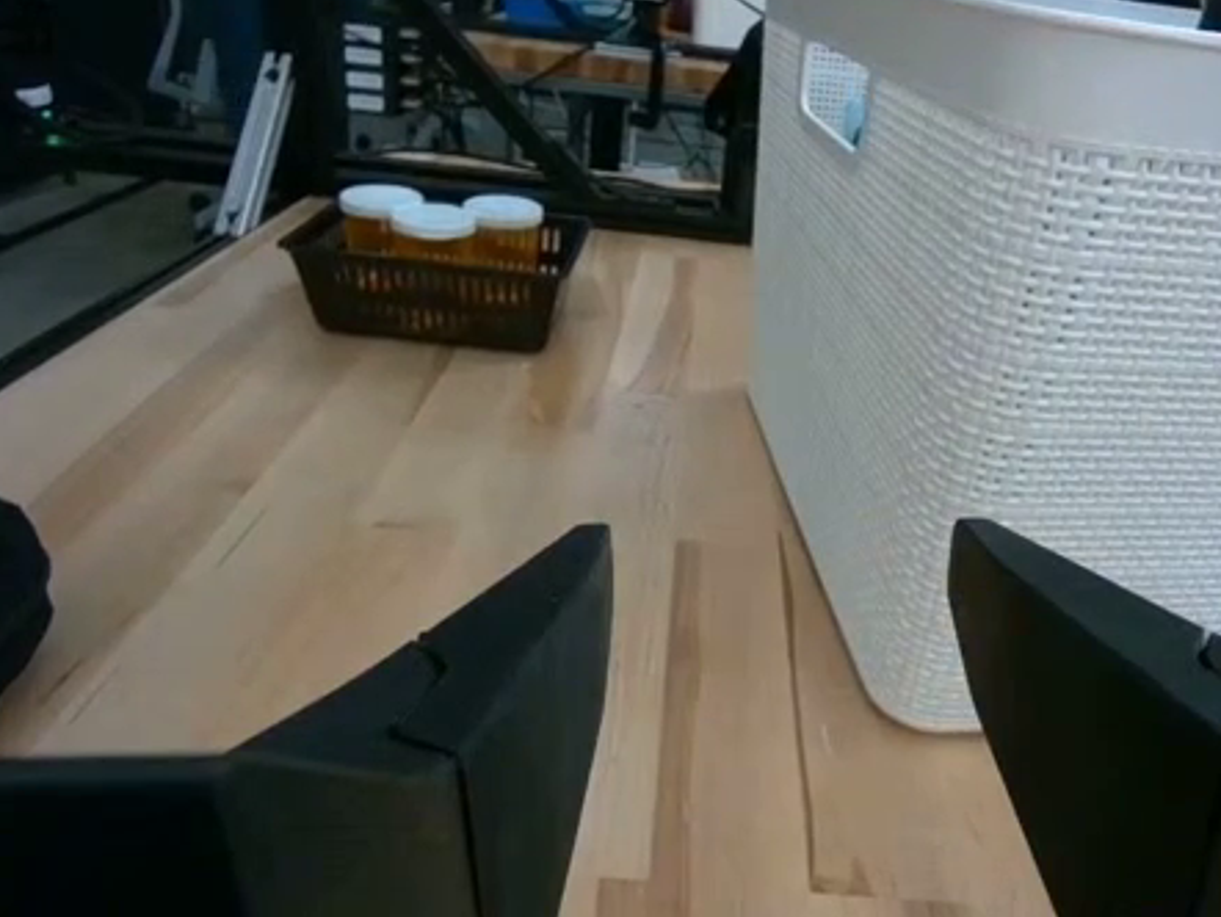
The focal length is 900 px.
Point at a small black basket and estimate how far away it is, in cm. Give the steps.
Location: (379, 296)
Endpoints: (301, 272), (560, 285)
Apparent size = √((560 - 301)² + (285 - 272)²) = 259 px
Actual size ≈ 13.8 cm
Depth = focal length · actual size / apparent size = 900 · 13.8 / 259 = 48.0 cm
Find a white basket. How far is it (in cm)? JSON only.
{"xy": [1183, 274], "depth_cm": 20.4}
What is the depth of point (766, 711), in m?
0.305
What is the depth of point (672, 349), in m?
0.546
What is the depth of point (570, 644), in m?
0.083
